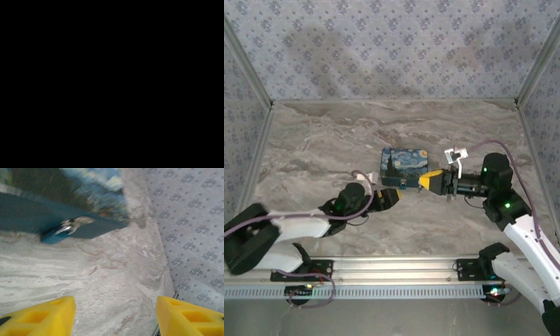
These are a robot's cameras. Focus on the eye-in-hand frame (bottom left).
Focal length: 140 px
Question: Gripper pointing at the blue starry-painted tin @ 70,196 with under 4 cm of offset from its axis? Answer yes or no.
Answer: no

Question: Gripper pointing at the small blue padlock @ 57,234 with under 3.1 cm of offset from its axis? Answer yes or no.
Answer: no

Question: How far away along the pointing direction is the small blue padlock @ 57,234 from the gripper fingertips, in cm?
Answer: 8.0 cm

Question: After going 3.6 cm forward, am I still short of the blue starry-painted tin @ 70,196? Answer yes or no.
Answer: yes

